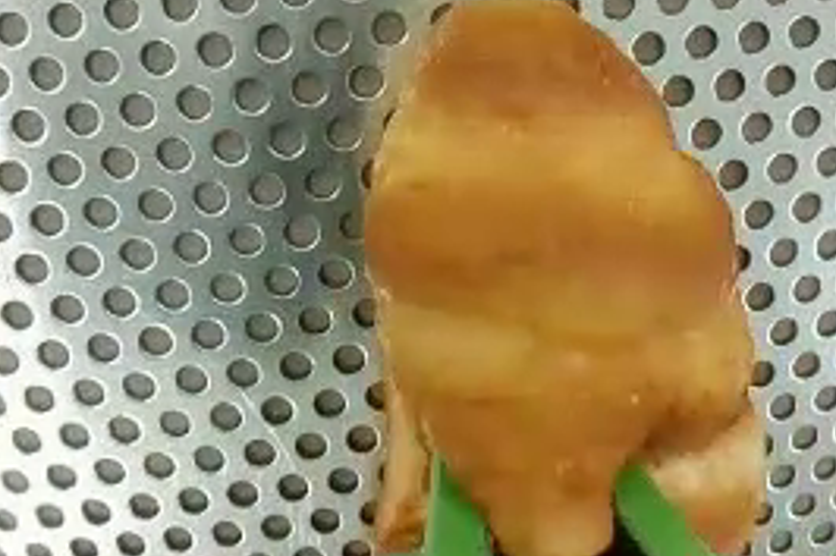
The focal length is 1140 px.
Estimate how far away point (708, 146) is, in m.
0.17
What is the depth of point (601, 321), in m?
0.12
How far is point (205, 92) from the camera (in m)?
0.15
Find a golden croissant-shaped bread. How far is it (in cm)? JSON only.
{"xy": [551, 246], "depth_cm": 12.4}
